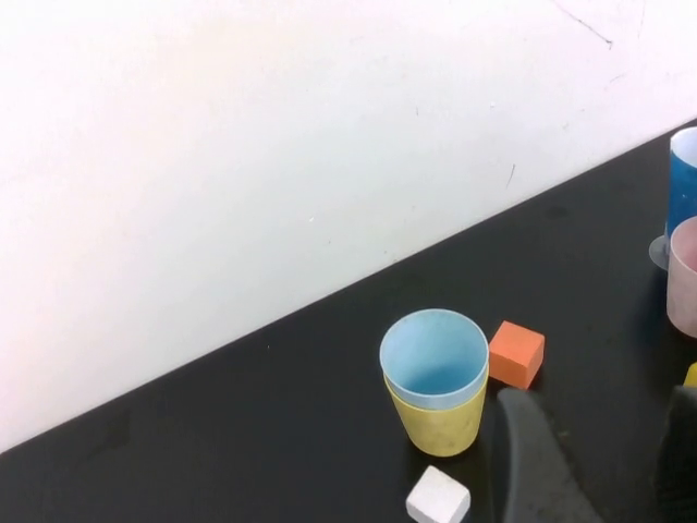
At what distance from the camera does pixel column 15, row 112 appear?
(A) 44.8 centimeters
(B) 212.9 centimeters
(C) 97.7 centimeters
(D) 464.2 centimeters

(A)

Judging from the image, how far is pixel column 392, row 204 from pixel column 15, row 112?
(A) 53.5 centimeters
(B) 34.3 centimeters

(B)

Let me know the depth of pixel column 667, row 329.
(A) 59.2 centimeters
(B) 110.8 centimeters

(A)

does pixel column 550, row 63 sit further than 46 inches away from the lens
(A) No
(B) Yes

(A)

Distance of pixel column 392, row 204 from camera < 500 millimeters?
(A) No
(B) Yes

(A)

